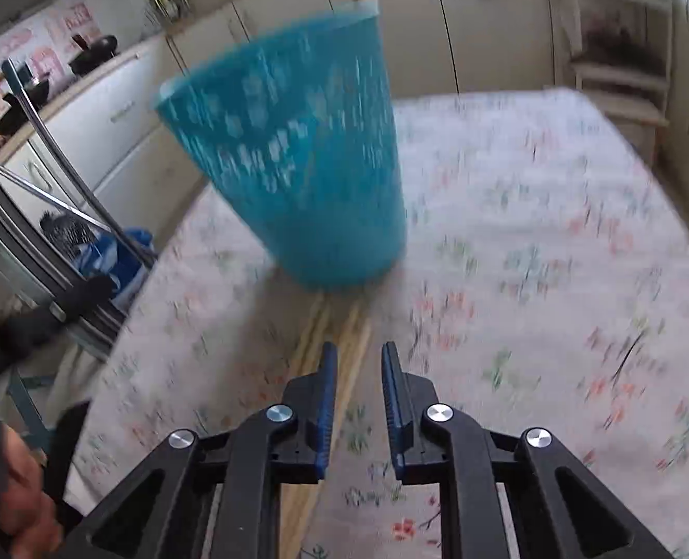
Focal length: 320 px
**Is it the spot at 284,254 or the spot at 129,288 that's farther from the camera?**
The spot at 129,288.

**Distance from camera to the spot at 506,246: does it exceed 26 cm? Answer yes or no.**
No.

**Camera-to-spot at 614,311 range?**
13.8 cm.

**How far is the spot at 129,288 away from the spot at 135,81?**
90.4 cm.

